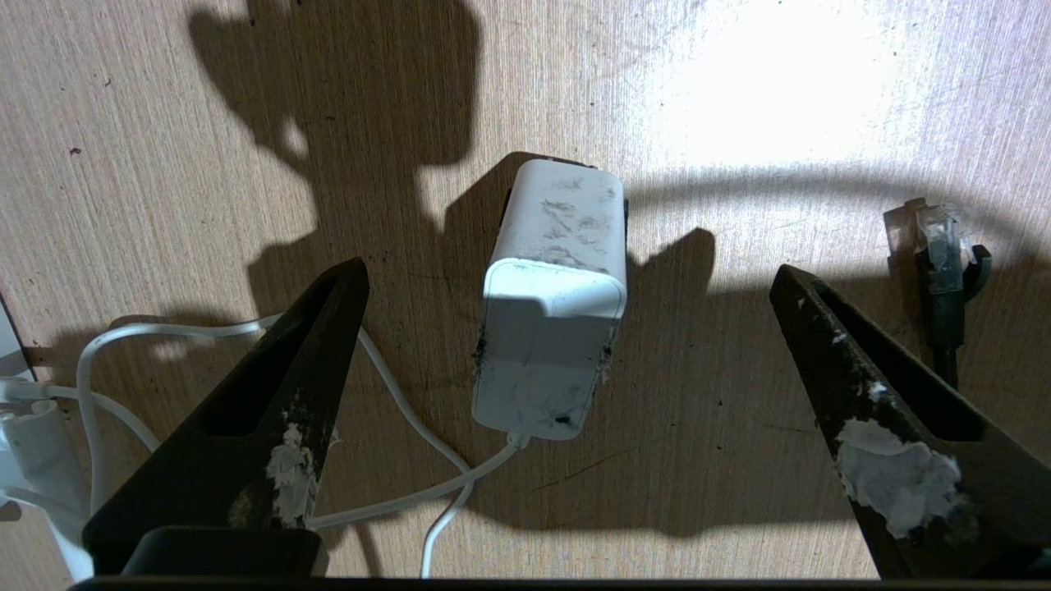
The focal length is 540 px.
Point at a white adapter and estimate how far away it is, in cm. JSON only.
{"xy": [556, 276], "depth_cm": 10.1}
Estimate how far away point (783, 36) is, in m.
0.132
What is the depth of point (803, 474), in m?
0.188
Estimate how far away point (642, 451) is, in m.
0.189
